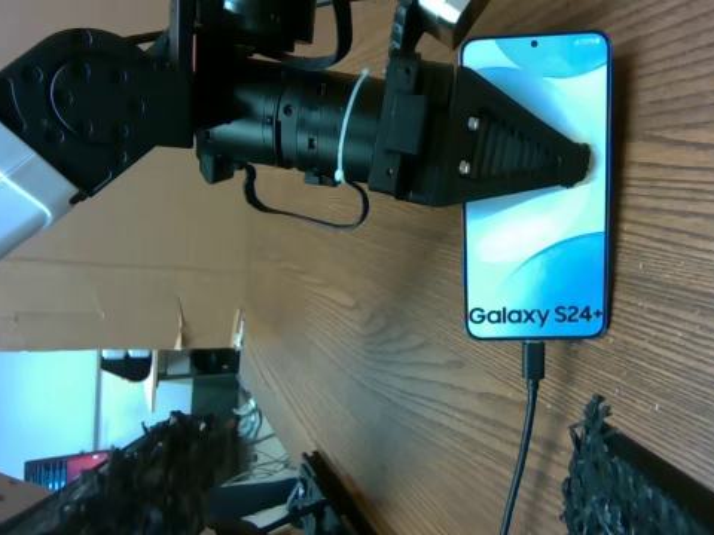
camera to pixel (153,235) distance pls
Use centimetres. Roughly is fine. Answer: Around 85 cm.
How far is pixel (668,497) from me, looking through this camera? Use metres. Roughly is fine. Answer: It's roughly 0.06 m from the lens.
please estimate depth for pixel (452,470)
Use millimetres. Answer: Roughly 361 mm from the viewpoint.
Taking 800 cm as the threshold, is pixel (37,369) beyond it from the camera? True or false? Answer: false
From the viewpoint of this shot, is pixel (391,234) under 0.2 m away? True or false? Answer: false
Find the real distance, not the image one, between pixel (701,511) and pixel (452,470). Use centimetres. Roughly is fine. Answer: About 33 cm.
